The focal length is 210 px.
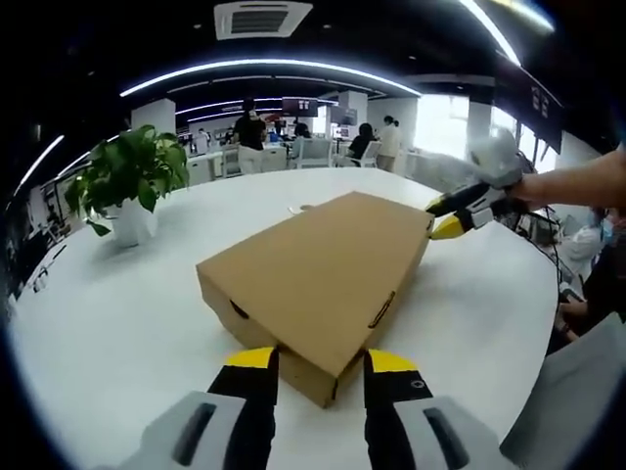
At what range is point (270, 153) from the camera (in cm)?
259.3

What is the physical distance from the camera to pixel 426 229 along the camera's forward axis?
0.797 ft

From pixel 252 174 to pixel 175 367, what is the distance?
94.2 cm

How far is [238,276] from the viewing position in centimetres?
14.9

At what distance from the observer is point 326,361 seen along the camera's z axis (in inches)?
3.75

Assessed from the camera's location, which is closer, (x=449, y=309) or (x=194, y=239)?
(x=449, y=309)

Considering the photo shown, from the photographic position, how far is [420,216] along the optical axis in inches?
10.65

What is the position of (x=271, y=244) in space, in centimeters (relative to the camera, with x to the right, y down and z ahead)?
(-4.7, -0.9, 18.6)

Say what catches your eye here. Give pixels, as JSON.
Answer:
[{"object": "round white tabletop", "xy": [117, 313]}, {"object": "bare forearm", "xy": [577, 180]}, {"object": "white pot", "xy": [133, 224]}]

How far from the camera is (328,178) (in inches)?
33.31

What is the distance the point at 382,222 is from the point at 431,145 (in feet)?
16.69

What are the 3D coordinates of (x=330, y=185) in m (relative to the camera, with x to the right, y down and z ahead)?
(0.029, -0.259, 0.745)

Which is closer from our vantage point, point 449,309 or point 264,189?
point 449,309

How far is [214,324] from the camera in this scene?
21.7cm

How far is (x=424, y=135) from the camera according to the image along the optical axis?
393.2 centimetres

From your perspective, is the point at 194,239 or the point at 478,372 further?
the point at 194,239

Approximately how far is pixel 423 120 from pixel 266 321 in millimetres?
5569

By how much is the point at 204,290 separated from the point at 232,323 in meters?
0.04
